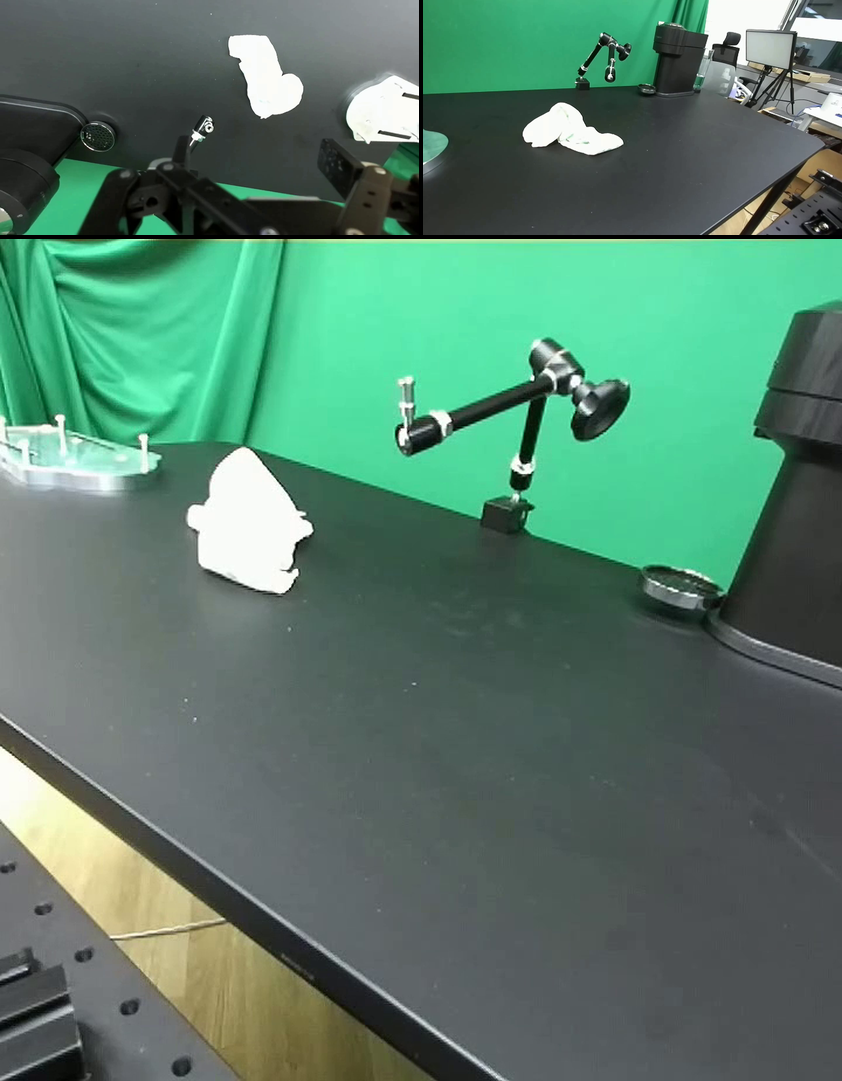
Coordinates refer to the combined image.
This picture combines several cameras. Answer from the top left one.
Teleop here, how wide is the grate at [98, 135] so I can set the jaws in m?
0.090
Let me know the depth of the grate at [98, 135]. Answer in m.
0.646
